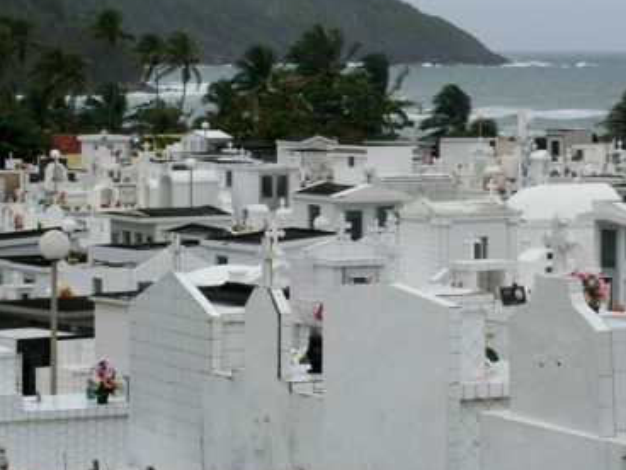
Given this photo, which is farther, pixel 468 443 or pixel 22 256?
pixel 22 256

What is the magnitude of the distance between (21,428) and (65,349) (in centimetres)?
499

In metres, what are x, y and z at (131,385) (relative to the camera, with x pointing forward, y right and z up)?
(19.94, -1.50, -1.25)

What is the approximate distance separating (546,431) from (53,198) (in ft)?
153

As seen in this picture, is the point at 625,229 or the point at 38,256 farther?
the point at 38,256

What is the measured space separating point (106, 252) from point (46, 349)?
19029mm

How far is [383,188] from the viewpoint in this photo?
52.8 metres

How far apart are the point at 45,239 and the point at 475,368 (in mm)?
7259

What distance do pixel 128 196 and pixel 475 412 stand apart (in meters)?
46.9

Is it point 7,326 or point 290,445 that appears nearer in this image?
point 290,445

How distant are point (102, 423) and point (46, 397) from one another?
906 millimetres

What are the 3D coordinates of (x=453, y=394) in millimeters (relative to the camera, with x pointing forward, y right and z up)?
(15695, 921, -1044)

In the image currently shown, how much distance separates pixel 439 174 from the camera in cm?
5991

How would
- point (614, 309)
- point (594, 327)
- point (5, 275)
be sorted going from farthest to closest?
1. point (5, 275)
2. point (614, 309)
3. point (594, 327)

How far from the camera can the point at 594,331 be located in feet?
46.6

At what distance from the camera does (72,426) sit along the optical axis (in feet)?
66.2

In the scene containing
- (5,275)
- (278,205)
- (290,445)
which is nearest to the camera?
(290,445)

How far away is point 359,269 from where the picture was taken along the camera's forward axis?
27.8m

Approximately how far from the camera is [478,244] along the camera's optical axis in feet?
113

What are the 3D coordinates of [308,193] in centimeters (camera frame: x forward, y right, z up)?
(5299, -9, 92)

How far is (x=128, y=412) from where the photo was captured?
65.9 feet

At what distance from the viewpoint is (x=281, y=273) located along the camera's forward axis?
25.8 meters

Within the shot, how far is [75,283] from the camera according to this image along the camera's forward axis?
3941 cm
